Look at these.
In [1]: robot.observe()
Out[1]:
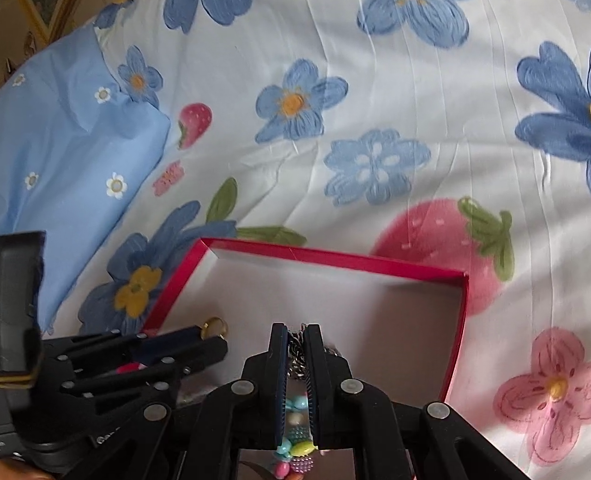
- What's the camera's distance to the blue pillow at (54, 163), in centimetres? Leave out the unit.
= 48.5
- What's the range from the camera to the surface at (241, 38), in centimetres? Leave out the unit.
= 34.4
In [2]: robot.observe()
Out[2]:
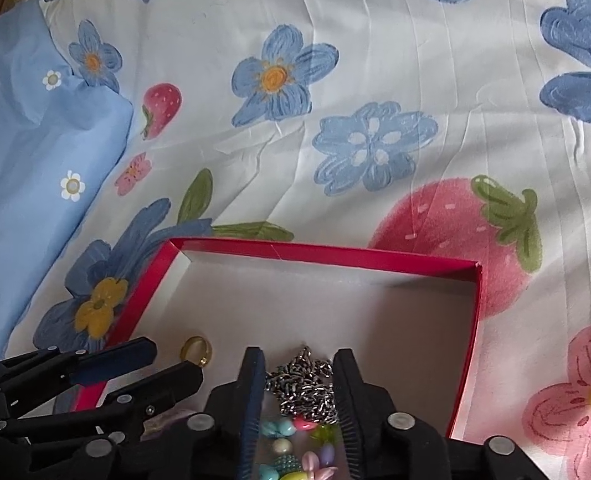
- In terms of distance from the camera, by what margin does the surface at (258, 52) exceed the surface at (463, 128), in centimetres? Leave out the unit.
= 13.4
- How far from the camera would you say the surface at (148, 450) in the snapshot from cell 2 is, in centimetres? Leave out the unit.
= 6.6
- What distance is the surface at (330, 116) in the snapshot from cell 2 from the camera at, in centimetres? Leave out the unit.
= 31.8
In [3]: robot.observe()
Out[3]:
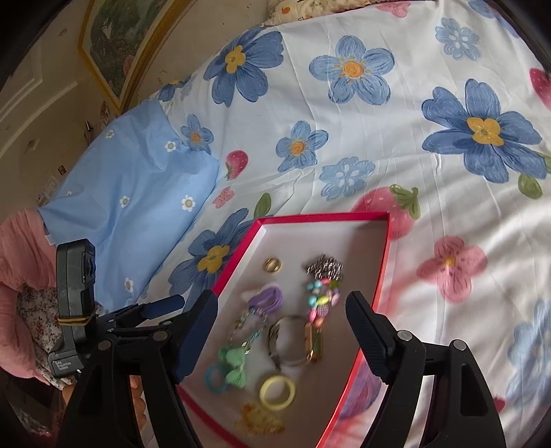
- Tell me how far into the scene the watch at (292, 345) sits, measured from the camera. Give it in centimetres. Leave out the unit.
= 19.9
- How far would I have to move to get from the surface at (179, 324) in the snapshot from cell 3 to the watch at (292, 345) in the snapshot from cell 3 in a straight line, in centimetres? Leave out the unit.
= 15.2
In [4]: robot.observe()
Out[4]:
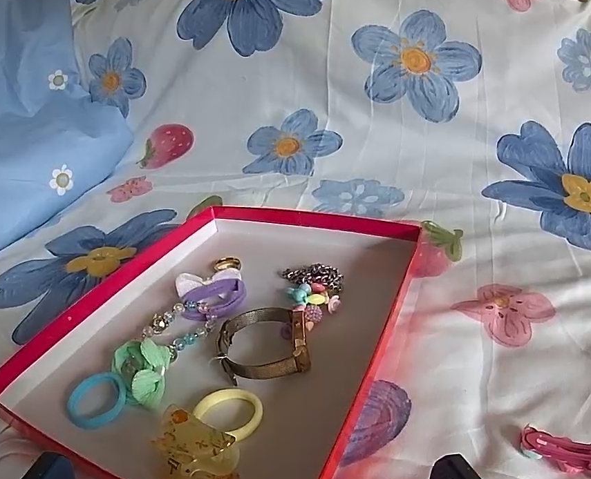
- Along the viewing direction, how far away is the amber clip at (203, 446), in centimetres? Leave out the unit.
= 16.8
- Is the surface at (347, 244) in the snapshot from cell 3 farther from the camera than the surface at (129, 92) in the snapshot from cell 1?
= no
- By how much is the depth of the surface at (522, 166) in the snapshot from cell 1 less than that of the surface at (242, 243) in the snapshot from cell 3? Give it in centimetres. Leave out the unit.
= 13.7
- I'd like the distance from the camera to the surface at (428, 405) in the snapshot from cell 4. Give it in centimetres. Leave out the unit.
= 20.8
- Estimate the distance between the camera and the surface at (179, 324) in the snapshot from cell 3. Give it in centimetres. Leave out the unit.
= 7.9
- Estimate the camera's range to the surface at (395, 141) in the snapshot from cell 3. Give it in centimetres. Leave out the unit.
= 33.8
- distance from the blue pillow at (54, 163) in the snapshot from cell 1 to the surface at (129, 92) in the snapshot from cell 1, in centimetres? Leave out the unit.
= 25.2
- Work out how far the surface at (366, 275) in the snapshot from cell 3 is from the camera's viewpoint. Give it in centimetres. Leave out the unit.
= 20.9
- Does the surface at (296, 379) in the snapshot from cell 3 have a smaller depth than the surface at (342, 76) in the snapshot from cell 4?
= yes
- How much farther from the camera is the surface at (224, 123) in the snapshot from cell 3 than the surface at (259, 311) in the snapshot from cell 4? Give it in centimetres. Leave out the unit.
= 28.2
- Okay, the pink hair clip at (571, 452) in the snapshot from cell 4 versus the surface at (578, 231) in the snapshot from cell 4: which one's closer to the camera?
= pink hair clip at (571, 452) in the snapshot from cell 4
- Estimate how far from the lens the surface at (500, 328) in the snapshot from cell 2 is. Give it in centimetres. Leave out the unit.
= 14.9
